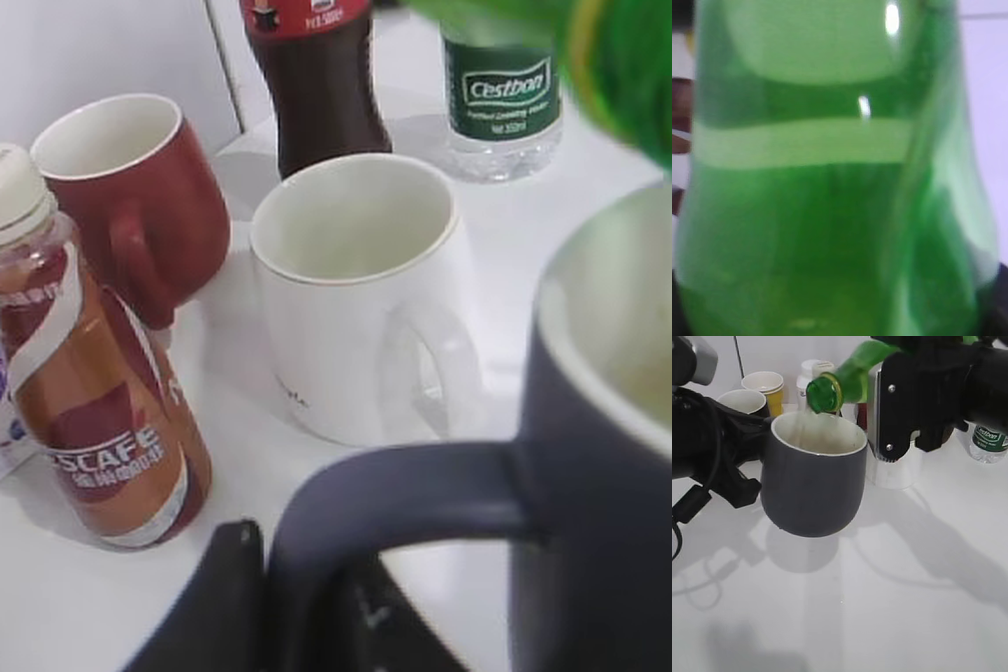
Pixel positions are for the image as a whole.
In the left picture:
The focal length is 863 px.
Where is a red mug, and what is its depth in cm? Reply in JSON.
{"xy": [136, 194], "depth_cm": 40.6}
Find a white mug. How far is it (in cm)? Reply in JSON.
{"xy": [364, 298], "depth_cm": 30.3}
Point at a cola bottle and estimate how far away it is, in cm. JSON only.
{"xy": [315, 49], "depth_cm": 39.2}
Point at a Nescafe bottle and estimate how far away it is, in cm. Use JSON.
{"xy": [87, 387], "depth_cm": 28.6}
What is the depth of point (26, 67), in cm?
45.0
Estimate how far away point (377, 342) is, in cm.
31.6
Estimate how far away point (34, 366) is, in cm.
28.1
